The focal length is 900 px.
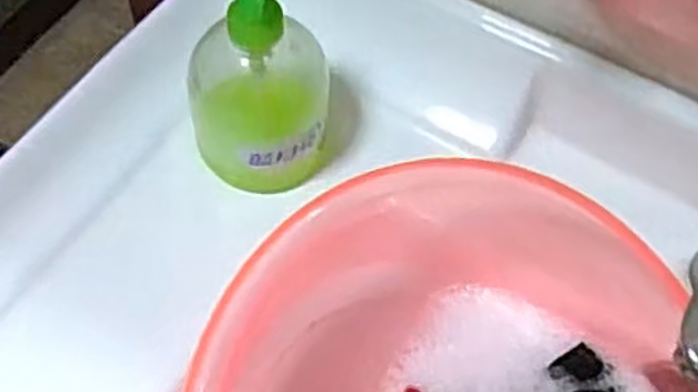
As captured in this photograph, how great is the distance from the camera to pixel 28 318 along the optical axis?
1.708 feet

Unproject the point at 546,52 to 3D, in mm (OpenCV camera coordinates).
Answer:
(125, -91, 573)

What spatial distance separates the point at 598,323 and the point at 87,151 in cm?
33.2

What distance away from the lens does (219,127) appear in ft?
1.84

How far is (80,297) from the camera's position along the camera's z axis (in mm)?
532

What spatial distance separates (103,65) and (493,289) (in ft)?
0.95

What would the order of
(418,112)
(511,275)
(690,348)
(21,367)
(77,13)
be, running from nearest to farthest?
(690,348)
(21,367)
(511,275)
(418,112)
(77,13)

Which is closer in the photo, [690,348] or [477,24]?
[690,348]

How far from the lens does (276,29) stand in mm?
492

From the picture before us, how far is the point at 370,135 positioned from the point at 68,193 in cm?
21.2

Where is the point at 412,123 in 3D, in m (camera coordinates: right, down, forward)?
(0.045, -0.051, 0.631)

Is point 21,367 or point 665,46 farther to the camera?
point 665,46

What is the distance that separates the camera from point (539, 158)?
610 millimetres

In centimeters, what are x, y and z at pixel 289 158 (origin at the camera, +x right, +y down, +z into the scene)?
(-3.6, -2.2, 54.2)

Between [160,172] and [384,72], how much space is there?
0.17 m

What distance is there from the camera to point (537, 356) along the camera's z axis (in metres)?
0.56

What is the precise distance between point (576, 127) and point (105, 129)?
0.997 feet

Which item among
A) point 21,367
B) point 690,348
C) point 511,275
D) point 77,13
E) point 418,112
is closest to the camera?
point 690,348

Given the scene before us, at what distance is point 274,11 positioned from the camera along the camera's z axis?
0.48m

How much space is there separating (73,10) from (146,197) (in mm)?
1205

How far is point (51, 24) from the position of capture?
5.367ft

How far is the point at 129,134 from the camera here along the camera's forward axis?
1.867 feet

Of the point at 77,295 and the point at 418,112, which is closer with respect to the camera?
the point at 77,295
